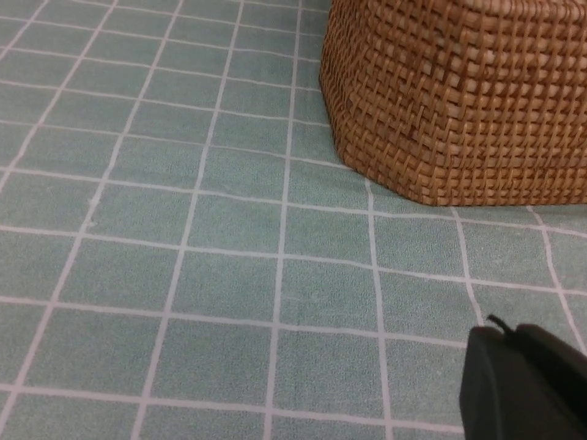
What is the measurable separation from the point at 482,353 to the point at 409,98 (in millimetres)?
203

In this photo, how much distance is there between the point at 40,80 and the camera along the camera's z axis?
35.8 cm

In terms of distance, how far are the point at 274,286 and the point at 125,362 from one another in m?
0.075

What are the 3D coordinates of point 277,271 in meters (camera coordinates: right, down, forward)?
(-0.008, 0.025, 0.268)

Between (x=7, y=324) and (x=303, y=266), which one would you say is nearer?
(x=7, y=324)

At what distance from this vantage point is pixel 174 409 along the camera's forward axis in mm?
213

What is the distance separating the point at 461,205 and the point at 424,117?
0.203 ft

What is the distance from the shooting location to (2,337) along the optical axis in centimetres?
22.6

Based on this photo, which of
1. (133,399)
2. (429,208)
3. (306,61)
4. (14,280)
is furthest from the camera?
(306,61)

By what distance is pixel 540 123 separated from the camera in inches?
11.05

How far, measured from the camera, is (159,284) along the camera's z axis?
254 millimetres

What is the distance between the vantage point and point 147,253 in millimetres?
266

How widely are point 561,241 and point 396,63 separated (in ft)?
0.442

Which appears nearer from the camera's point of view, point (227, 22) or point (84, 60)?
point (84, 60)

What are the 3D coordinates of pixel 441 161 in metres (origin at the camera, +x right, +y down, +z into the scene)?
(0.078, -0.031, 0.293)

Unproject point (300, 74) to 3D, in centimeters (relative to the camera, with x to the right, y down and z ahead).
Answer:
(0.5, -10.6, 40.4)

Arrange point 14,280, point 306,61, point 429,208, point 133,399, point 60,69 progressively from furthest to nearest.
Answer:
1. point 306,61
2. point 60,69
3. point 429,208
4. point 14,280
5. point 133,399

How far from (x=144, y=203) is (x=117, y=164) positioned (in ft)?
0.118

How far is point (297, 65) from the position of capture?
1.352 ft

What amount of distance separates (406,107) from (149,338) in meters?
0.170

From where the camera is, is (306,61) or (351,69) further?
(306,61)

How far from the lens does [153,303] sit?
246mm

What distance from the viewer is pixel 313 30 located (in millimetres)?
454
